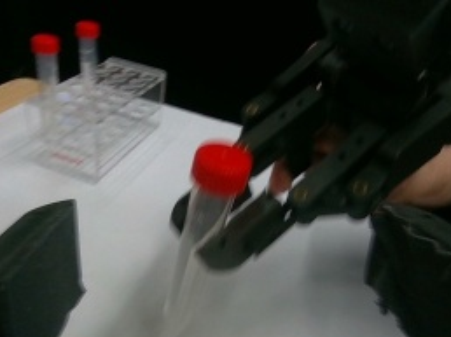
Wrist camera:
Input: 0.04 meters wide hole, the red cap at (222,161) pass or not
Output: Yes
